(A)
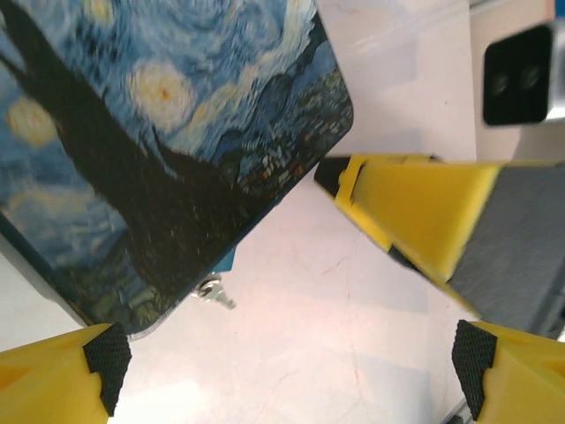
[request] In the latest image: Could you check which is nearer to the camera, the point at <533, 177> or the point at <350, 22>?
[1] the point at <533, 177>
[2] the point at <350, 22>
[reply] [1] the point at <533, 177>
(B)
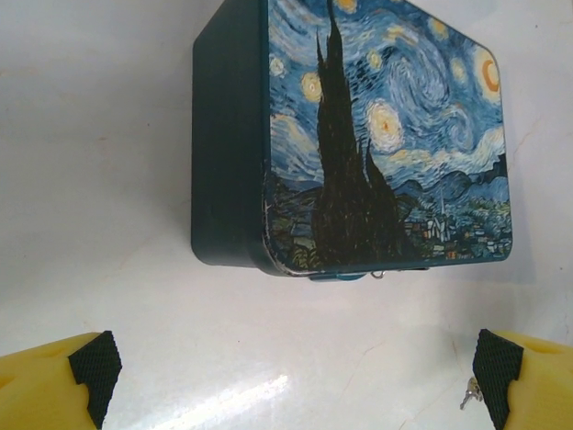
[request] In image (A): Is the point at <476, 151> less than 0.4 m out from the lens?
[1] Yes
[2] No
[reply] [2] No
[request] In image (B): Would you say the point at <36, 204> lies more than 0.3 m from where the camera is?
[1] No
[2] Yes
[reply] [1] No
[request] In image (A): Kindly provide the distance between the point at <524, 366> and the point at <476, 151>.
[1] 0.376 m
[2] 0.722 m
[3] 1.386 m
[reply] [2] 0.722 m
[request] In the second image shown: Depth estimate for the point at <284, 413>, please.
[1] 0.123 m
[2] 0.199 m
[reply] [2] 0.199 m
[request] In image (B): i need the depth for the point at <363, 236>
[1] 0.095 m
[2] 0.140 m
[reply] [2] 0.140 m
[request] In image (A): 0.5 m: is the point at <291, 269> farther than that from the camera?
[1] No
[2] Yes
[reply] [1] No
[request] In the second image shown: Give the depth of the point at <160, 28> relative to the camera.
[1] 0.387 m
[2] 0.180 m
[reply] [2] 0.180 m
